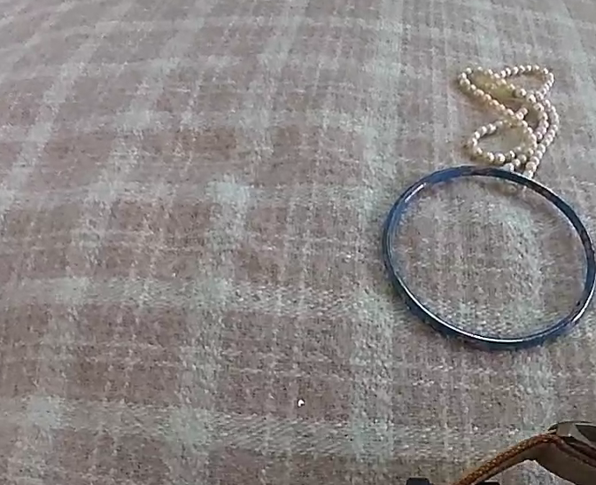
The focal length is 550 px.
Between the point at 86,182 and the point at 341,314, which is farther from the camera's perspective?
the point at 86,182

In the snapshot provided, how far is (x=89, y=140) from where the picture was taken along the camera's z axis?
21.0cm

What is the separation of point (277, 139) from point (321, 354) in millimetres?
88

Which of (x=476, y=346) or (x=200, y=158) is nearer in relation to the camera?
(x=476, y=346)

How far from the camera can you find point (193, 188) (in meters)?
0.190

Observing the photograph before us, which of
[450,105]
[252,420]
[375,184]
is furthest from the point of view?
[450,105]

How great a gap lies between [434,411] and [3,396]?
13.0 cm

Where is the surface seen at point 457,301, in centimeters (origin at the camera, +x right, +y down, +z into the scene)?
(4.7, 1.7, 15.7)

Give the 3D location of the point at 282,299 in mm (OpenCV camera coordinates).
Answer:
(-5, 16, 161)

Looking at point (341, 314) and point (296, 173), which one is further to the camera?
point (296, 173)

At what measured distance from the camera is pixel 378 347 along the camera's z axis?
150mm

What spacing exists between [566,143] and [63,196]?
0.641 ft

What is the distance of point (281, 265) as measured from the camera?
0.549 ft

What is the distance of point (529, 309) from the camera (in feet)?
0.507

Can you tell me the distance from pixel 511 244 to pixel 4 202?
0.189 meters

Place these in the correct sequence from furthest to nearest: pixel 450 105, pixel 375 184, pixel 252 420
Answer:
pixel 450 105 → pixel 375 184 → pixel 252 420

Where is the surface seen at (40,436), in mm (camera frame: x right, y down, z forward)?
(-78, 49, 139)

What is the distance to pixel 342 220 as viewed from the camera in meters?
0.177

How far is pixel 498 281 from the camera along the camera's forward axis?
6.33 inches

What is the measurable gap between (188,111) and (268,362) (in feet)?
0.378

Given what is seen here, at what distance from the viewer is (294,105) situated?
21.4 cm

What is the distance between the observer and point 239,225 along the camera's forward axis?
0.178m

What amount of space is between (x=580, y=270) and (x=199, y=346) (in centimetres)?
12.3
